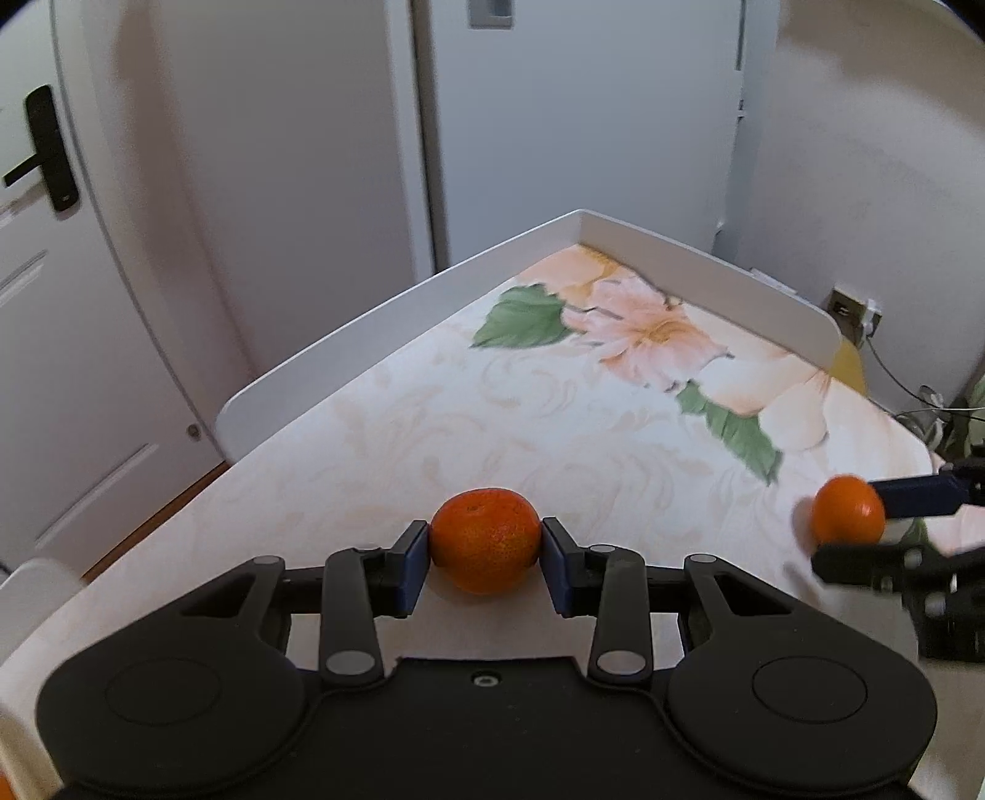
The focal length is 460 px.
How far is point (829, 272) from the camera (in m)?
0.93
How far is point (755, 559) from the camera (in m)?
0.16
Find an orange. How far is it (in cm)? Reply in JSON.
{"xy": [487, 532], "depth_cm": 13.0}
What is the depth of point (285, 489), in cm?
18.9
